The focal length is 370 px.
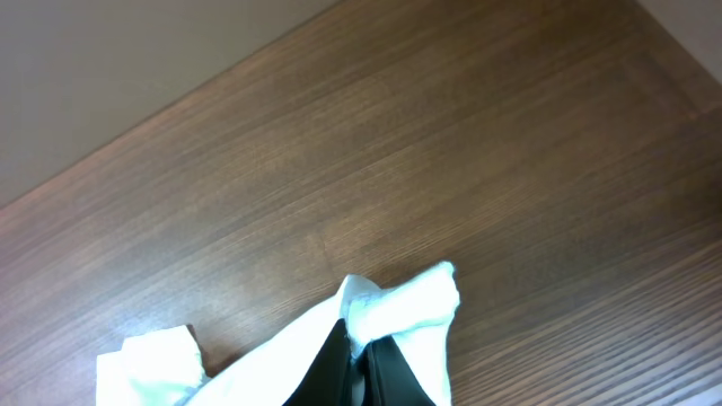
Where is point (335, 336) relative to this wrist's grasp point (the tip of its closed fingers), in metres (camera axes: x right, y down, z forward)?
(-0.005, -0.006, -0.016)

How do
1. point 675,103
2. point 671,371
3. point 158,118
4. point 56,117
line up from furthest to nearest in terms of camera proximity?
point 158,118 > point 56,117 > point 675,103 > point 671,371

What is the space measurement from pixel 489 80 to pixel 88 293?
614 millimetres

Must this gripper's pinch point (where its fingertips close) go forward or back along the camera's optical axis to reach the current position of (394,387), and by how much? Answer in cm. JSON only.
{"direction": "back", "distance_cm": 3.6}

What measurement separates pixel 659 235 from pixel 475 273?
0.643 ft

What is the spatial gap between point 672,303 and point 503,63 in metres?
0.33

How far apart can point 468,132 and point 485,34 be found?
142mm

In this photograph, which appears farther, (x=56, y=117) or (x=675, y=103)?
(x=56, y=117)

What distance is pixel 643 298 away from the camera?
37.6 centimetres

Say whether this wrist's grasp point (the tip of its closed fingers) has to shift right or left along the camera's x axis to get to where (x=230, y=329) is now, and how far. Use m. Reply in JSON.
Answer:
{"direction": "left", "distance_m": 0.158}

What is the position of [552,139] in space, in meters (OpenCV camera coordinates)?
(0.231, -0.074, 0.432)

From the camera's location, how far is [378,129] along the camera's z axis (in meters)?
0.48

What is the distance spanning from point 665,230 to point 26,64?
2.366ft

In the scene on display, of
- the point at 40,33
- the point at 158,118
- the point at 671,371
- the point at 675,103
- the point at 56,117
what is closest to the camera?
the point at 671,371

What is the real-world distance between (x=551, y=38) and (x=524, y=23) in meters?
0.04

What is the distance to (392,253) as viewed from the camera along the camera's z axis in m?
0.44

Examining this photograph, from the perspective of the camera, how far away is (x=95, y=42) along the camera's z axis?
417 millimetres

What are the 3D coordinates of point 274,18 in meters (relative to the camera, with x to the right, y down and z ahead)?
(-0.116, -0.256, 0.509)

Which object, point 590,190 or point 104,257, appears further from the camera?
point 104,257

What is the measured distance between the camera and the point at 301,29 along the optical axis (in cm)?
54.1

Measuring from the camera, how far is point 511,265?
1.342 ft

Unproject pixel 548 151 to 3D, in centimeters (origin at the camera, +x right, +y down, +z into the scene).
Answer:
(22.6, -5.9, 43.0)

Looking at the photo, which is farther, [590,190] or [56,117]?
[56,117]

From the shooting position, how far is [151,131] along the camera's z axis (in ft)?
1.81

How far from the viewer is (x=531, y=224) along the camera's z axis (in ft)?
1.36

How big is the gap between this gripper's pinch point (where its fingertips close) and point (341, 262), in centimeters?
35.5

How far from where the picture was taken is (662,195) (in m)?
0.40
